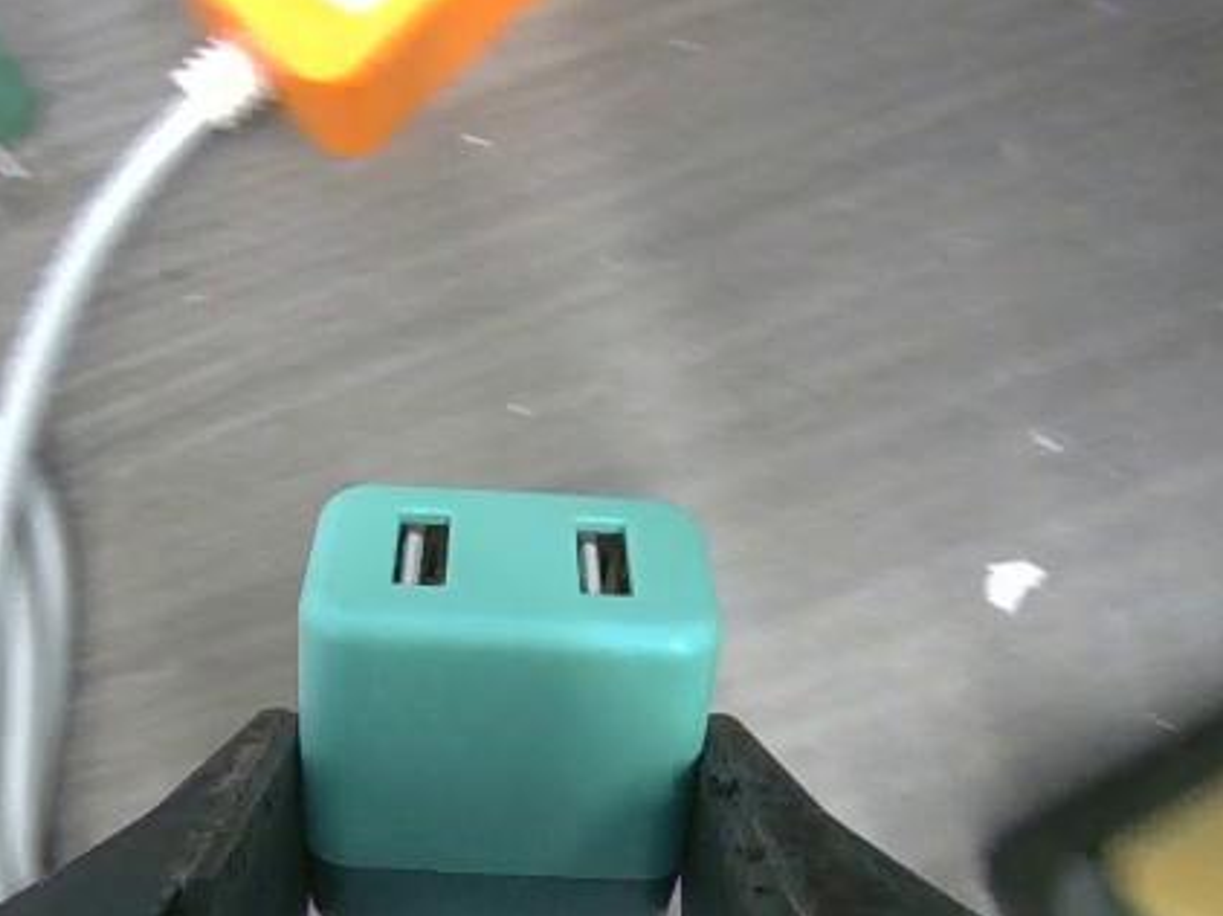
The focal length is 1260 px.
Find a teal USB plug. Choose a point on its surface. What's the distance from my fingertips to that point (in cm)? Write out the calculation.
Where the fingertips would meet: pixel (485, 755), depth ≈ 14.9 cm
Teal USB plug: pixel (508, 662), depth ≈ 11.6 cm
Ahead = object depth - fingertip depth = 11.6 - 14.9 = -3.3 cm
Right of the fingertips ≈ 0.3 cm
Down from the fingertips ≈ -1.3 cm
Total distance = √(ahead² + right² + down²) = √((-3.3)² + 0.3² + (-1.3)²) = 3.6 cm
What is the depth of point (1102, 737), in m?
0.231
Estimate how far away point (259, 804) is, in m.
0.115
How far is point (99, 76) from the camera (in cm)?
24.3
